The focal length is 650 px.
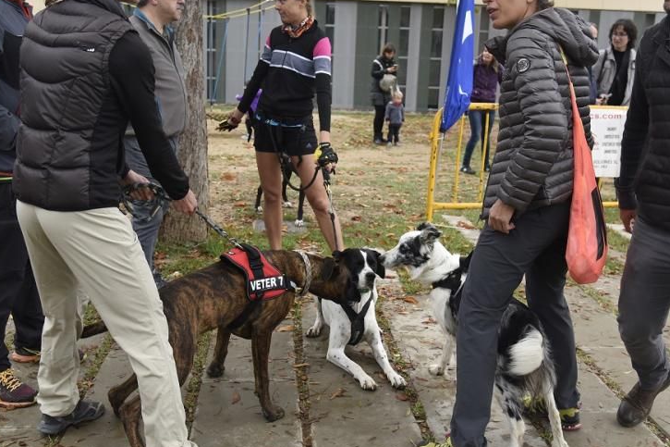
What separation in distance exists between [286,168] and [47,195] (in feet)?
14.6

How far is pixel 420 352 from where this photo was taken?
4.27 meters

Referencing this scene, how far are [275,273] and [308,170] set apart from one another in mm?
1976

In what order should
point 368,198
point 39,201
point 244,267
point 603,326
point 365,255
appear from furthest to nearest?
point 368,198 → point 603,326 → point 365,255 → point 244,267 → point 39,201

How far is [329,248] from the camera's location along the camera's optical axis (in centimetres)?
579

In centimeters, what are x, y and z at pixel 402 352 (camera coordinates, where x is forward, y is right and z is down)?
(426, 44, 84)

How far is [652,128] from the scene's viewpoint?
106 inches

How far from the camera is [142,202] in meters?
3.29

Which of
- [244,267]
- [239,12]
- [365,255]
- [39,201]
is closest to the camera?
[39,201]

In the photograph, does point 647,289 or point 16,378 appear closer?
point 647,289

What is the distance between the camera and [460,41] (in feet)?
18.5

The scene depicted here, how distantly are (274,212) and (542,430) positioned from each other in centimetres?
289

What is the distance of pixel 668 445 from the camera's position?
3.21m

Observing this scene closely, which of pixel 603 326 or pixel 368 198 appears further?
pixel 368 198

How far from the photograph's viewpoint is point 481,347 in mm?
2816

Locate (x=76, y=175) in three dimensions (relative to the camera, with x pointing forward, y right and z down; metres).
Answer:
(2.44, -0.97, -0.18)

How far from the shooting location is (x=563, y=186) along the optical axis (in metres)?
2.65

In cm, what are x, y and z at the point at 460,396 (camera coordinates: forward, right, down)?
(289, 56, 76)

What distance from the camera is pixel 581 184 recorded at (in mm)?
2629

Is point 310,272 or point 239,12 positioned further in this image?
point 239,12

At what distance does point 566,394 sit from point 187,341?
1902 mm

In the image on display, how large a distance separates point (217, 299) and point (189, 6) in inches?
134

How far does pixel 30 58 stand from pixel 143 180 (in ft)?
2.64
